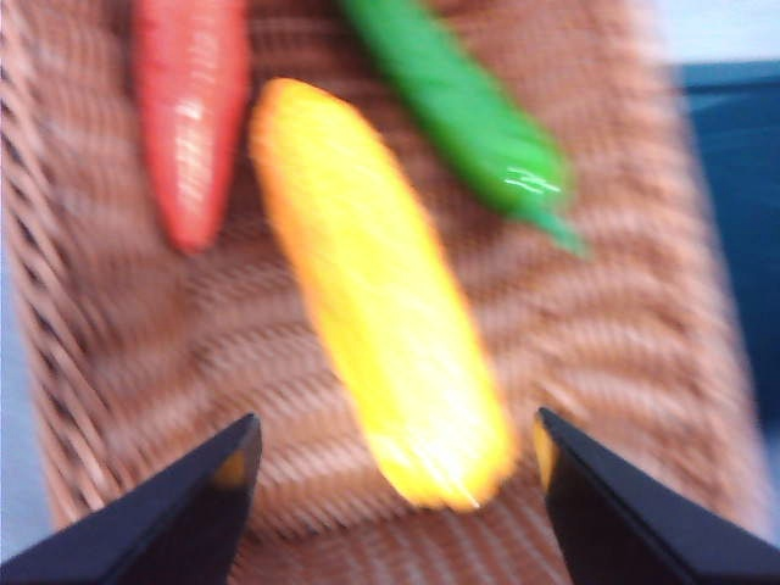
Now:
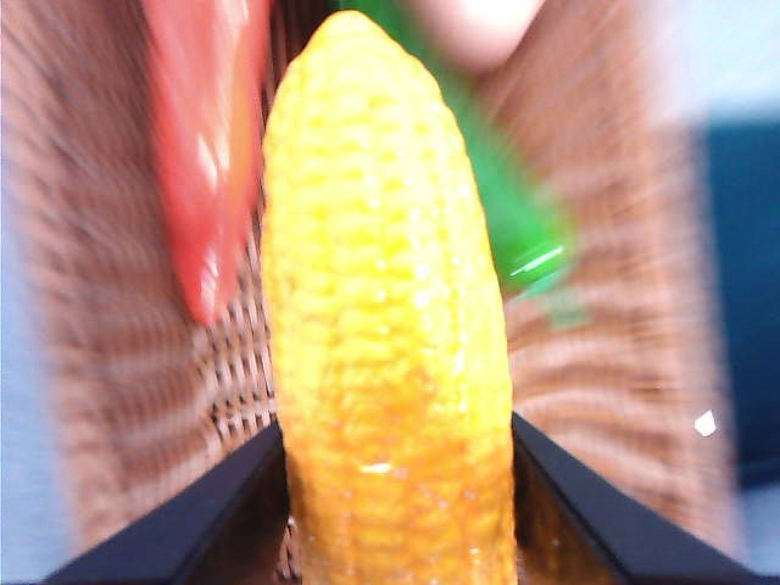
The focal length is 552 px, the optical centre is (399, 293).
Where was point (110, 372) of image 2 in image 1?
[87, 291]
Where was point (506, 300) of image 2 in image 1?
[510, 236]
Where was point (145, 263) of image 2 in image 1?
[125, 180]
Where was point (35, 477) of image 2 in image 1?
out of view
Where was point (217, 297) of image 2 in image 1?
[204, 226]
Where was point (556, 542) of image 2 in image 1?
on the gripper
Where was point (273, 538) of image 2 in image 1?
on the gripper
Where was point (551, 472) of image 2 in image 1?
on the gripper
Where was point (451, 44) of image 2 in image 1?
out of view
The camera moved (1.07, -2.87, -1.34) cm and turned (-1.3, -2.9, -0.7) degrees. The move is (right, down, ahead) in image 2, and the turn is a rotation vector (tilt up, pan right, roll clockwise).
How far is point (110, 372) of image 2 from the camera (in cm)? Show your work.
In image 1: (87, 291)
Lens distortion: small
Without the rotation = (87, 291) rotated by (1.3, 2.9, 0.7) degrees = (123, 275)
Disparity in y = 275 - 372 = -97 px
Pixels from centre = 275 - 293 = -18 px
Depth = (focal length * move down - pixels from centre * move ahead) / disparity = (552 * (-2.87) - (-18) * (-1.34)) / (-97) = (-1584.24 - 24.12) / (-97) = -1608.36 / (-97) = 16.6 cm
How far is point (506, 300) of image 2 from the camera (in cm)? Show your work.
In image 1: (510, 236)
Lens distortion: small
Without the rotation = (510, 236) rotated by (1.3, 2.9, 0.7) degrees = (541, 224)
Disparity in y = 224 - 300 = -76 px
Pixels from centre = 224 - 293 = -69 px
Depth = (focal length * move down - pixels from centre * move ahead) / disparity = (552 * (-2.87) - (-69) * (-1.34)) / (-76) = (-1584.24 - 92.46) / (-76) = -1676.7 / (-76) = 22.1 cm
